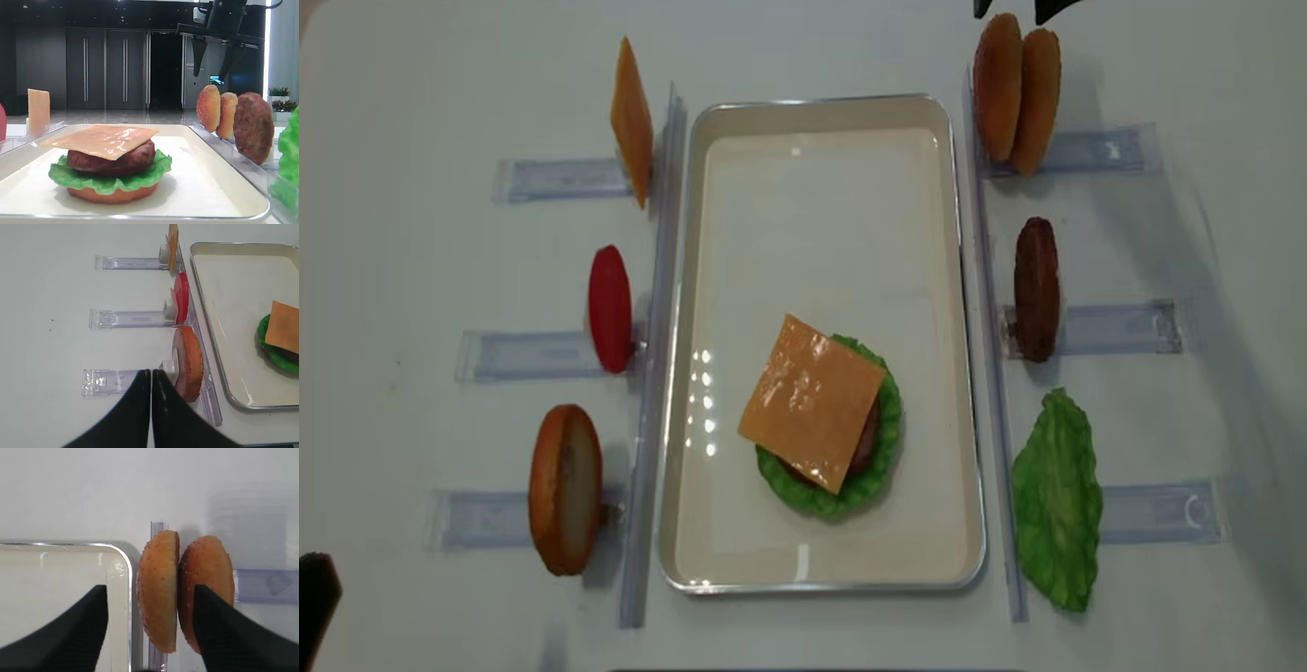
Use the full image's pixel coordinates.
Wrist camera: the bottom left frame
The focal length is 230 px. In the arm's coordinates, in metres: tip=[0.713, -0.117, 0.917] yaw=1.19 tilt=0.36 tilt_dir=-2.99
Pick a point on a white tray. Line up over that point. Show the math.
White tray: at (119, 574)
Going straight down, the gripper lands at: (155, 592)
Offset right in the picture ~ -0.058 m
Offset up in the picture ~ -0.008 m (as if seen from straight overhead; perspective puts the point's pixel above the landing spot)
Picture right, in the arm's axes = (cos(yaw), sin(yaw)) = (cos(1.19), sin(1.19)) = (0.372, 0.928)
Picture up, in the arm's axes = (-sin(yaw), cos(yaw)) = (-0.928, 0.372)
Move = offset right * picture right + offset up * picture up = -0.058 * (0.372, 0.928) + (-0.008) * (-0.928, 0.372) = (-0.014, -0.057) m
Target = tip + move = (0.713, -0.117) + (-0.014, -0.057) = (0.699, -0.174) m
Length of the move = sqrt((-0.014)**2 + (-0.057)**2) = 0.059 m
Lined up already (within 0.02 m)? 0.059 >= 0.02, so no
